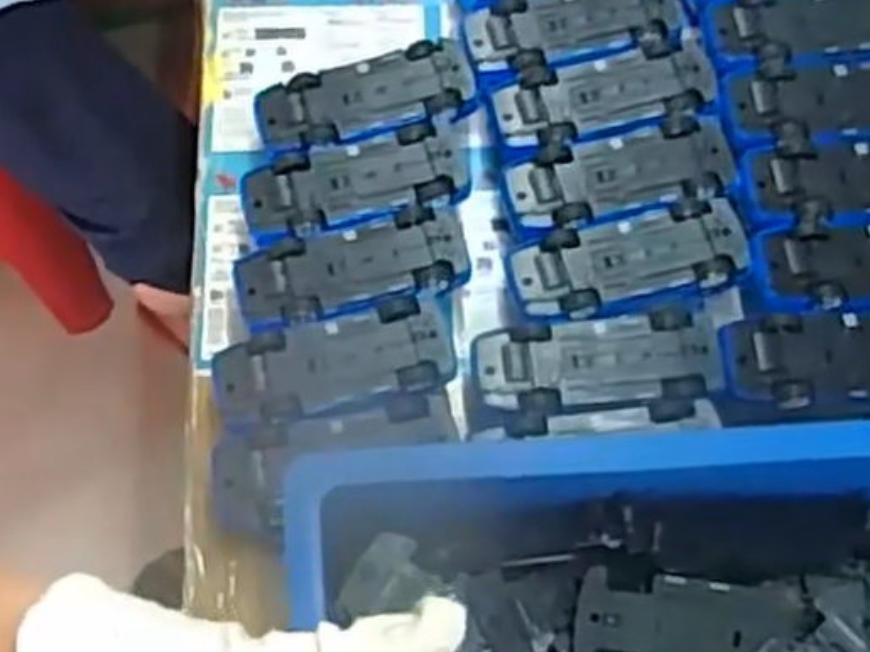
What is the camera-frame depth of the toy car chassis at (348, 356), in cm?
63.5
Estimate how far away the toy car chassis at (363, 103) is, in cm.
69.5
